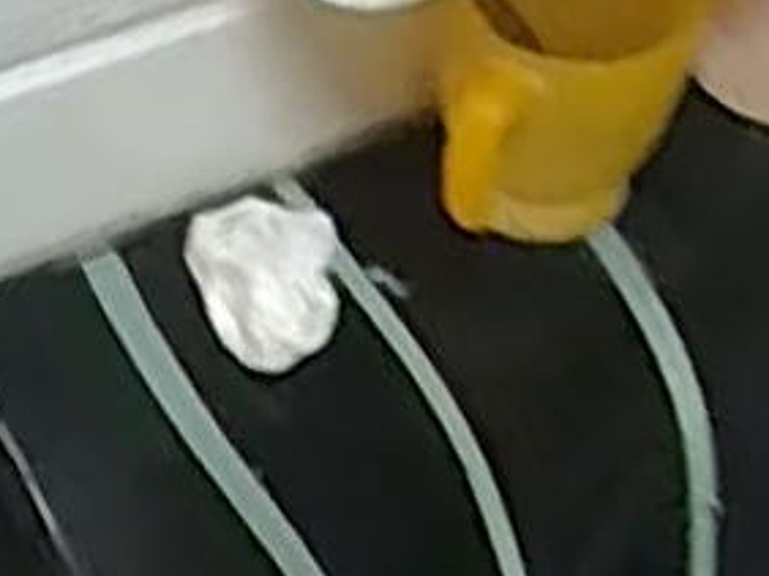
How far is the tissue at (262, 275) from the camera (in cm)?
65.4
